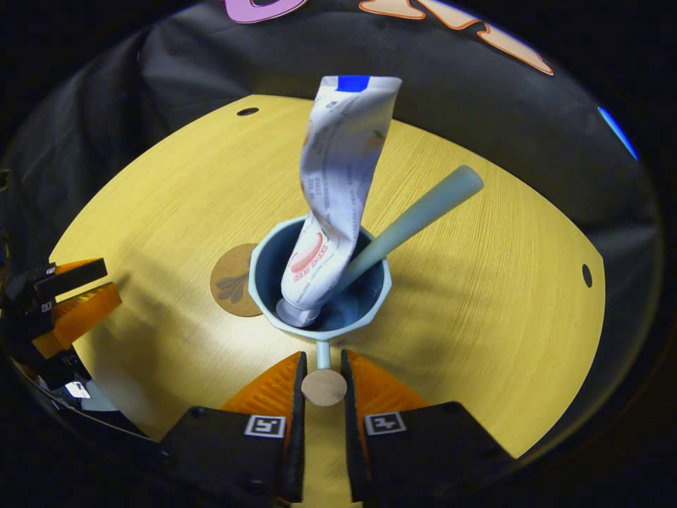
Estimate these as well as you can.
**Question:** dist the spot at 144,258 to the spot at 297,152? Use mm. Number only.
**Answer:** 275

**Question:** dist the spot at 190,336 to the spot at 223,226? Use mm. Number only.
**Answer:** 141

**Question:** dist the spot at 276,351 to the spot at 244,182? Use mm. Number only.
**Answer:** 237

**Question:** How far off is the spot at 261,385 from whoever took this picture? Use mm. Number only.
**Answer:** 89

